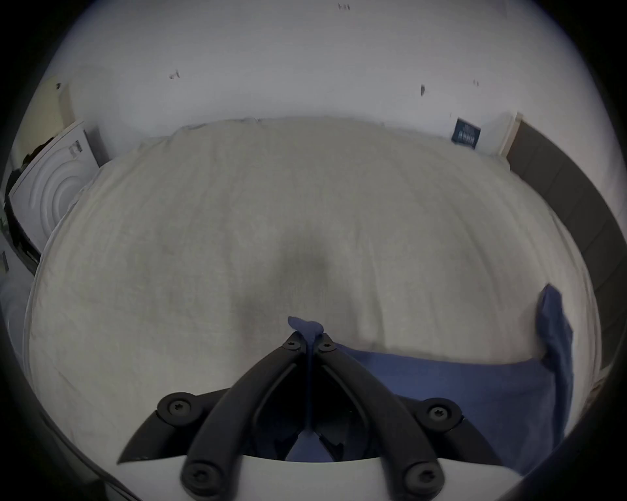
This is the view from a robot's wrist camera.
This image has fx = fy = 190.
**So how far away from us is the surface at column 171, row 235 in this picture? No need to be exact. Tell me briefly.**
That's 18 cm.

**Tell me the distance between the camera and the surface at column 464, row 241. No need to be exact. Tell me briefly.**
I'd say 20 cm.

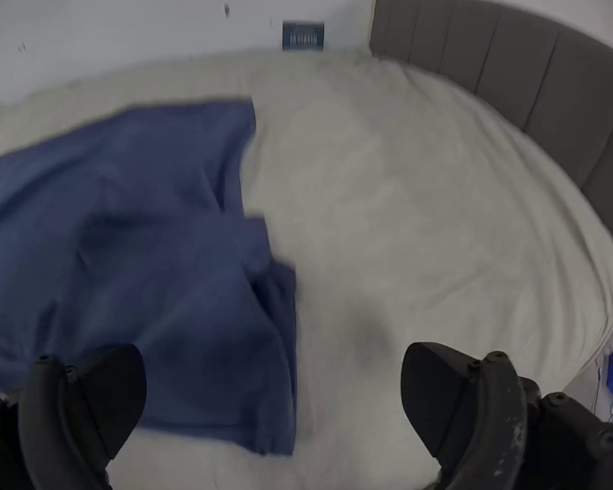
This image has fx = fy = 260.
**So how far away from us is the surface at column 380, row 195 in this picture? No need to be exact. Tell me briefly.**
That's 28 cm.

**Tell me the distance between the camera and the surface at column 468, row 252. No need to be exact. Tell me briefly.**
I'd say 24 cm.

